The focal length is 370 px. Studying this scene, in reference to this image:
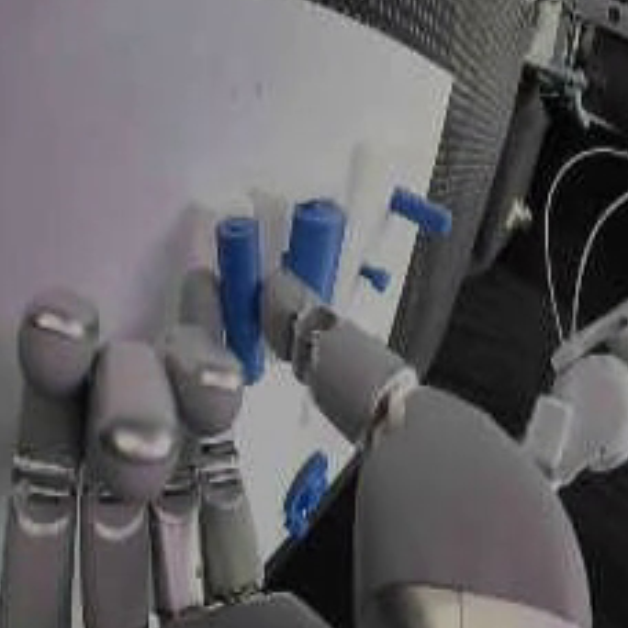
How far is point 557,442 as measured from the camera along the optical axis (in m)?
0.28

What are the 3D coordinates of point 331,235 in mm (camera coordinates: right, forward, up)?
(8, 164, 28)

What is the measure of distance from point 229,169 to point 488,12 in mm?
371

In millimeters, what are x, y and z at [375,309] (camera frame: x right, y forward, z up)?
(57, 340, 4)

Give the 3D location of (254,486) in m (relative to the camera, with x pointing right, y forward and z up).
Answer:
(-0.044, 0.267, -0.105)

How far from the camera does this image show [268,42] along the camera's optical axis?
134 mm

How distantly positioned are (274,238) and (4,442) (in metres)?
0.14

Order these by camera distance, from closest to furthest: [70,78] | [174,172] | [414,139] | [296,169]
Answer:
[70,78]
[174,172]
[296,169]
[414,139]

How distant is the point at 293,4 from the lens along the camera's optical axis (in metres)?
0.14

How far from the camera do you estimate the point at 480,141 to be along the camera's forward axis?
484 mm

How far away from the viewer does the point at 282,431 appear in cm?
26.9

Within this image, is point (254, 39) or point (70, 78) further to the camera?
point (254, 39)

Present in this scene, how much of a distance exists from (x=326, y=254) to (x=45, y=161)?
11.6 cm

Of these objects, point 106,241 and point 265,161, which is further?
point 265,161

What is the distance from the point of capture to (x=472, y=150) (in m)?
0.46

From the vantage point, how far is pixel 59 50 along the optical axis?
0.245ft

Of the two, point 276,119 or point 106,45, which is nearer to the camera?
point 106,45

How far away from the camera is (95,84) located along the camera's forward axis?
8.7 centimetres

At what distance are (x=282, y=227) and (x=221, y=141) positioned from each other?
0.181 feet

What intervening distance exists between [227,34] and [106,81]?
47 mm

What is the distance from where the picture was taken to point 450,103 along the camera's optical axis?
32.9 cm

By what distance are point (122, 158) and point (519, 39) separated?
2.036 ft

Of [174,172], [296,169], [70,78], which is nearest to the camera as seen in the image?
[70,78]
